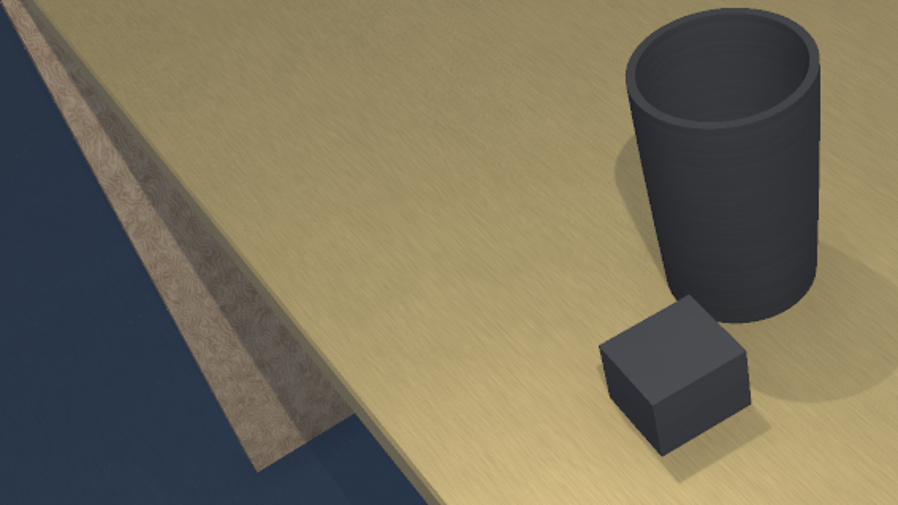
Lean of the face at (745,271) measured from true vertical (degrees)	3
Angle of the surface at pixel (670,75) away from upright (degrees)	1
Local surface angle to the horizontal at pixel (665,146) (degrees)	89
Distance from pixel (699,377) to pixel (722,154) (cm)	10.2
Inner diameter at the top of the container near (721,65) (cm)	7.9
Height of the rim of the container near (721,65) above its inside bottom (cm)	13.0
